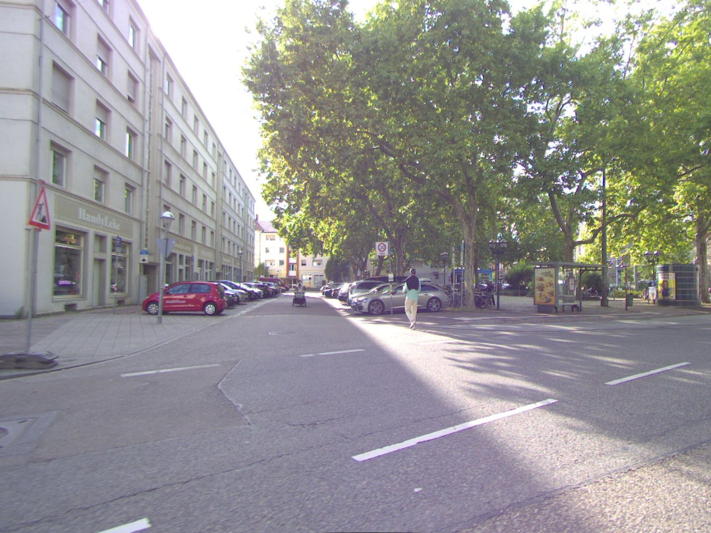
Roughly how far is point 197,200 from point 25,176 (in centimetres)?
2547

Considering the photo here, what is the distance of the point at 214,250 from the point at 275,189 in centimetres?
1590

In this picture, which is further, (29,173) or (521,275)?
(521,275)

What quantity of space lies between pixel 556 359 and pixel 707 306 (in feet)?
86.0

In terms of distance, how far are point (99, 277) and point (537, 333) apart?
20.5m

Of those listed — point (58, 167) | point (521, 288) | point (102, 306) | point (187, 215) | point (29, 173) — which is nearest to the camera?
point (29, 173)

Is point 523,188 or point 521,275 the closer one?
point 523,188

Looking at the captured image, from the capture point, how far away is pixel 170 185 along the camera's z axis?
33129mm

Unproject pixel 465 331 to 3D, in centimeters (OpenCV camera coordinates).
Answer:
(307, 174, 1203)

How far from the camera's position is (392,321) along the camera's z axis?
1448 centimetres

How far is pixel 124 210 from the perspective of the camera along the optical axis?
24544 mm

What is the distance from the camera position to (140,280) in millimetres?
25993

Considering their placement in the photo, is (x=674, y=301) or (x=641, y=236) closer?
(x=674, y=301)

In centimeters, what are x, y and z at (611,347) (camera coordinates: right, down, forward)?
(548, 165, 912)

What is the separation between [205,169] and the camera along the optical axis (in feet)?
145

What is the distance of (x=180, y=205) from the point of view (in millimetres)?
35670

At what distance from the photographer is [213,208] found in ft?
158

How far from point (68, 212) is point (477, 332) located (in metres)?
17.4

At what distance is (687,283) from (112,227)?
115 ft

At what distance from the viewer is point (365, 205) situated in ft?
129

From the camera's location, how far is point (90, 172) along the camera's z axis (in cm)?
2122

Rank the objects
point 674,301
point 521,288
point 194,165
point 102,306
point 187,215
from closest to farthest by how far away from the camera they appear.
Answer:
point 102,306, point 674,301, point 187,215, point 194,165, point 521,288

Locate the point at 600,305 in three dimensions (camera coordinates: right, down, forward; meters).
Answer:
(14.24, 2.20, 24.83)
